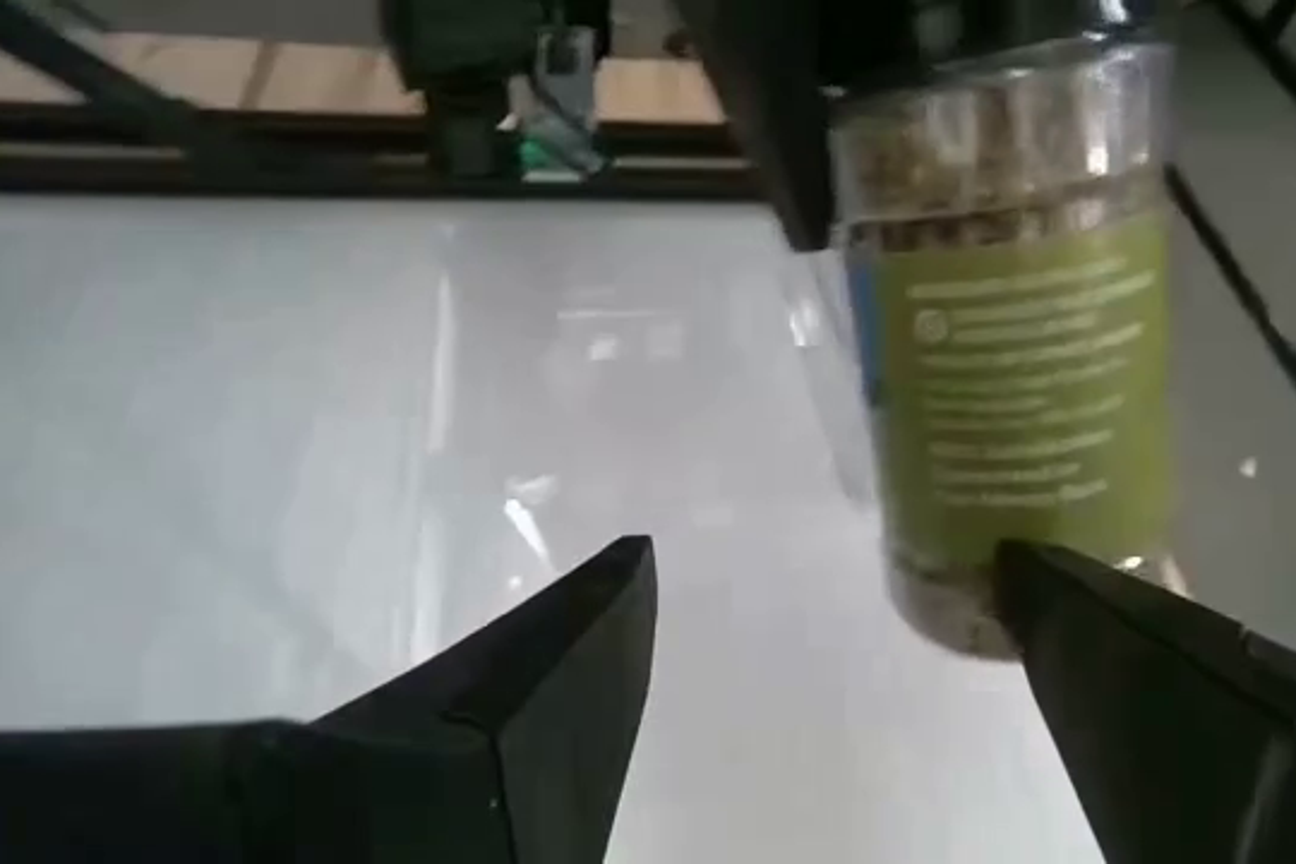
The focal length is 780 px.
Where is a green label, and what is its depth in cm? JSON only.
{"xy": [1021, 339], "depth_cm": 9.4}
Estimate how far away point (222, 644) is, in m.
0.36
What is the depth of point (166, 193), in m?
0.51
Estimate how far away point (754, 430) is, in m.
0.47
